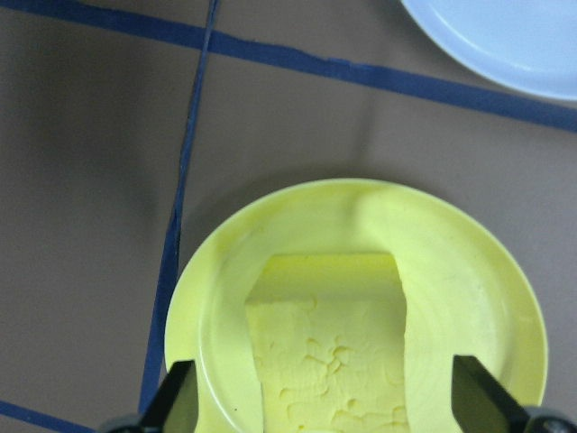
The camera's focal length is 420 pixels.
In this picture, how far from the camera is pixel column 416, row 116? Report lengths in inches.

7.8 in

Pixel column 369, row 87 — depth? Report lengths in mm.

198 mm

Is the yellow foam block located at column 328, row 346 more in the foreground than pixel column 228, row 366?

yes

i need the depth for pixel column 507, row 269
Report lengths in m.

0.195 m

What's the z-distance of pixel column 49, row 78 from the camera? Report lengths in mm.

217 mm

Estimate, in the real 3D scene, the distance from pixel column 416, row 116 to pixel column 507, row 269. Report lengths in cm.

8.3 cm

